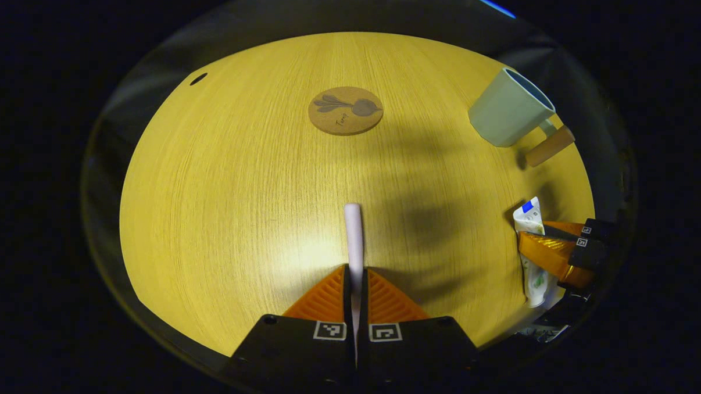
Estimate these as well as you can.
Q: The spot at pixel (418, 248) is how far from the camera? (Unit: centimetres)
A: Depth: 14.9 centimetres.
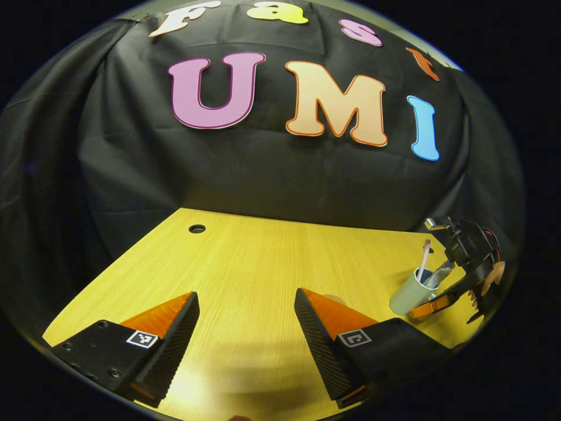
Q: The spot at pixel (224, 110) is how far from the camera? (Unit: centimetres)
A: Depth: 44.8 centimetres.
